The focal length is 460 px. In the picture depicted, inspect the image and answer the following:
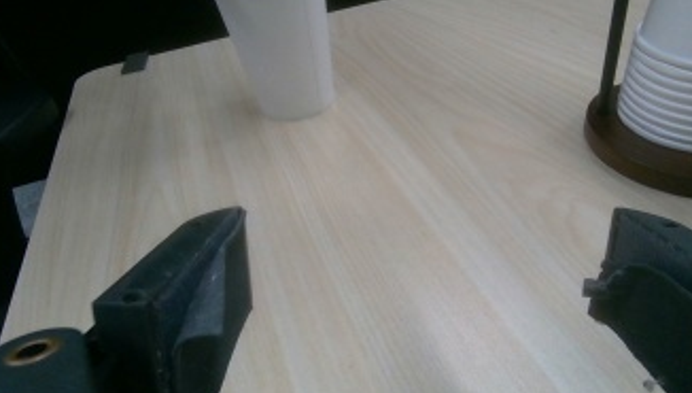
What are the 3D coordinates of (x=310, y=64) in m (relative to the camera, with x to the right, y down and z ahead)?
(-0.022, -0.085, 0.301)

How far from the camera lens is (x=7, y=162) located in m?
0.33

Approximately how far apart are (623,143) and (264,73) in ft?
0.70

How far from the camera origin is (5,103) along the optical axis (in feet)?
1.16

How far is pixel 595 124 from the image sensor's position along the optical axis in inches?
9.52

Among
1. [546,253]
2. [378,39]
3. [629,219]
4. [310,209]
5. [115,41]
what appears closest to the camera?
[629,219]

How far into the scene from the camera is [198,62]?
43.2cm

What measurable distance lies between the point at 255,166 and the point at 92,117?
17.5 centimetres

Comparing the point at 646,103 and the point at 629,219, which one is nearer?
the point at 629,219

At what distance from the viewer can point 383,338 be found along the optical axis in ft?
0.57

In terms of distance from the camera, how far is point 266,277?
0.21 m

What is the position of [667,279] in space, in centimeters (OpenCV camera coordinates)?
(5.3, 1.4, 7.2)

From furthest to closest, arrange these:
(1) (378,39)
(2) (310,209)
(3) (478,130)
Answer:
(1) (378,39) > (3) (478,130) > (2) (310,209)

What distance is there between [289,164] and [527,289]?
15.5 centimetres

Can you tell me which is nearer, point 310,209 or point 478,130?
point 310,209

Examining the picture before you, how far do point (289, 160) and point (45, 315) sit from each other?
0.14 meters

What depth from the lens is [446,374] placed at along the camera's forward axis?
0.519 ft

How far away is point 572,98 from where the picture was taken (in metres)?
0.29

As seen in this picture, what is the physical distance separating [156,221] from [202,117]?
0.11 metres

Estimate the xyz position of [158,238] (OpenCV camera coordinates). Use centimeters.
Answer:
(-9.5, 2.2, 24.4)

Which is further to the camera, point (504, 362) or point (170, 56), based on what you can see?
point (170, 56)

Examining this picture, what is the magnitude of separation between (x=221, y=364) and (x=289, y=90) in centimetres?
25.1

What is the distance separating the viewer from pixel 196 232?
0.278 ft
